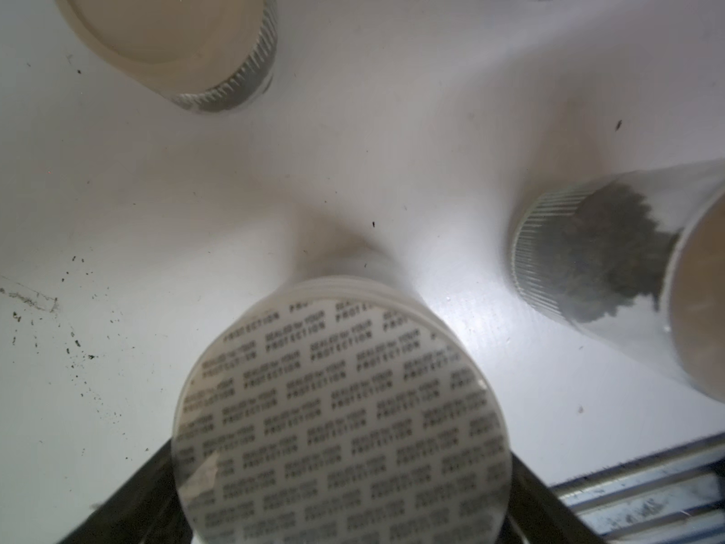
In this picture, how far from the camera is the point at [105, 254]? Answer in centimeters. 19.7
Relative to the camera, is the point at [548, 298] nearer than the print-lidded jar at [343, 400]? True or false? False.
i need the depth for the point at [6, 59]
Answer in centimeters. 17.4
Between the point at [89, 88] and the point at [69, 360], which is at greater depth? point at [69, 360]
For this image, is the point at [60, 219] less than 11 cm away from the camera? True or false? False.
